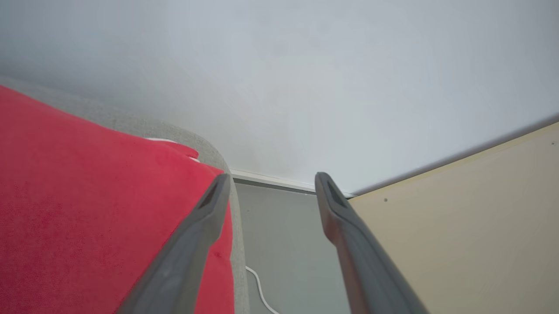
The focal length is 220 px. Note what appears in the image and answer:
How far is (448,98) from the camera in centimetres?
40.7

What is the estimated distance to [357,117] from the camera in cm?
41.8

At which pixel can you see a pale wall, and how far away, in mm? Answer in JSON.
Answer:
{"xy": [306, 79], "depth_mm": 324}

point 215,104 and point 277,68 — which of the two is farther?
point 215,104

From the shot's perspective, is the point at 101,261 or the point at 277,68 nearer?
the point at 101,261

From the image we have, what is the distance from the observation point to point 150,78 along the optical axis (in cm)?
28.3

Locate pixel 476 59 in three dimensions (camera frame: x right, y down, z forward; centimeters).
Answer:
(32.3, -18.6, 33.3)

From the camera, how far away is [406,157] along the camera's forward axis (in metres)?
0.603

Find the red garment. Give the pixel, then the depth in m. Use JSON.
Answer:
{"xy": [87, 209], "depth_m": 0.119}

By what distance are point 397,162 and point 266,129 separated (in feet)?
1.408

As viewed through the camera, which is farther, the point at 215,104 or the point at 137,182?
the point at 215,104

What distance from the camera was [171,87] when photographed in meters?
0.300

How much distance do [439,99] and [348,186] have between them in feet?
1.217

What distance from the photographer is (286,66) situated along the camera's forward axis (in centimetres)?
30.1

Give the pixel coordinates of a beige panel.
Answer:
[472,236]

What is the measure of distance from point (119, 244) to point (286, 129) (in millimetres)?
339

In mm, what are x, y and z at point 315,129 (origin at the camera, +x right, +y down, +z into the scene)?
(72, -88, 431)

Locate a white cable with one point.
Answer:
(260,293)

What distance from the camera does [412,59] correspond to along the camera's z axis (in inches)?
12.51

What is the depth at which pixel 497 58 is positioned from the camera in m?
0.337

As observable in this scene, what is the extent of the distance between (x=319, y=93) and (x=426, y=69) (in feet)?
0.584
